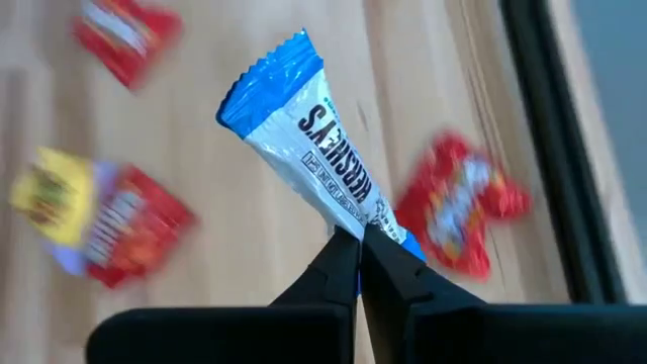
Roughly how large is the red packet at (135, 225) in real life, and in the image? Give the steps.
True span ≈ 7.9 cm
Endpoints: (97, 278), (163, 189)
Span in pixels = √((163 − 97)² + (278 − 189)²) = 111 px
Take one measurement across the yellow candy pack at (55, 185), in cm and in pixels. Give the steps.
True span ≈ 6.3 cm
Endpoints: (42, 234), (65, 153)
Span in pixels = √((65 − 42)² + (234 − 153)²) = 84 px
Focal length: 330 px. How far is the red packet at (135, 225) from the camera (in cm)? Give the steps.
Depth = focal length × true span / span in pixels = 330 × 7.9 / 111 = 23.5 cm
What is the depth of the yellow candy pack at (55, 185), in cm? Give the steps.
Depth = focal length × true span / span in pixels = 330 × 6.3 / 84 = 24.8 cm
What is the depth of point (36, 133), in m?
0.267
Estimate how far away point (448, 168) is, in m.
0.212
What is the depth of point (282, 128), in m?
0.083
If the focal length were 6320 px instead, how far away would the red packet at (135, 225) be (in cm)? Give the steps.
Depth = focal length × true span / span in pixels = 6320 × 7.9 / 111 = 449.8 cm
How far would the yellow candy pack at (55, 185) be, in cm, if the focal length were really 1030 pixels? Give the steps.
Depth = focal length × true span / span in pixels = 1030 × 6.3 / 84 = 77.2 cm
